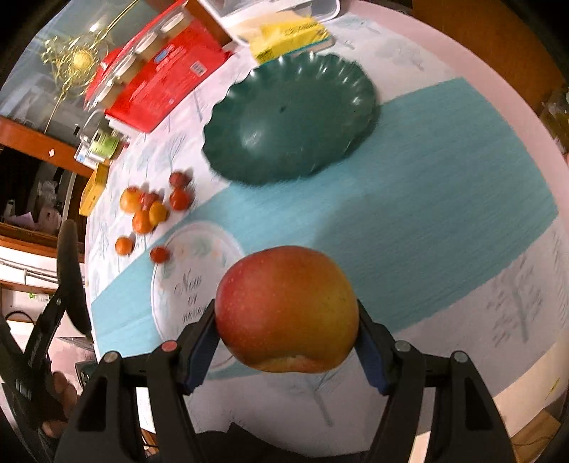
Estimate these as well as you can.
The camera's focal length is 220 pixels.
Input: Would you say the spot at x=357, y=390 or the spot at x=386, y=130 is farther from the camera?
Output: spot at x=386, y=130
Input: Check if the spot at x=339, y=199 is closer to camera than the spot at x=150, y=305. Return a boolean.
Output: True
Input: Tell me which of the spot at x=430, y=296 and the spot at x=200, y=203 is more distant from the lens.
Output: spot at x=200, y=203
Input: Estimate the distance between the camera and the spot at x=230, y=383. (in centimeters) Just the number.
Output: 22.4
